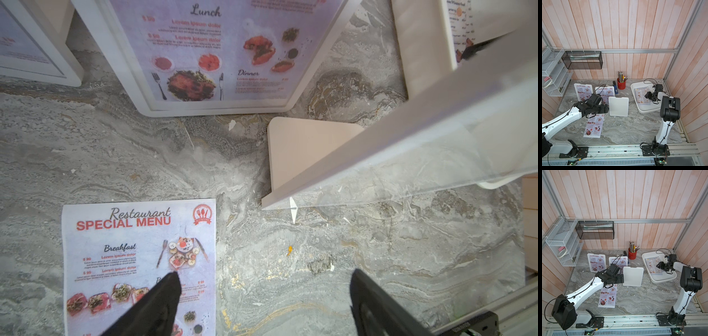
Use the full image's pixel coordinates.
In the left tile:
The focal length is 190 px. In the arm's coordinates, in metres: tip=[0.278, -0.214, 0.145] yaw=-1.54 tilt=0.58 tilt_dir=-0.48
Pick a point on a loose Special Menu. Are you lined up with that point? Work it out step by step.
Loose Special Menu: at (140, 247)
Where the gripper would land: (230, 221)
Error right in the image ≈ -0.092 m
Error up in the image ≈ -0.019 m
Image right, in the arm's axes = (cos(yaw), sin(yaw)) = (cos(-1.54), sin(-1.54)) = (0.031, -1.000)
Image up, in the arm's axes = (-sin(yaw), cos(yaw)) = (1.000, 0.031)
Move = error right * image right + error up * image up = -0.092 * (0.031, -1.000) + (-0.019) * (1.000, 0.031) = (-0.022, 0.091) m
Target = tip + move = (0.278, -0.214) + (-0.022, 0.091) = (0.256, -0.123) m
Distance to move = sqrt((-0.022)^2 + 0.091^2) = 0.094 m
Lined up (within 0.02 m)? 0.094 >= 0.02, so no
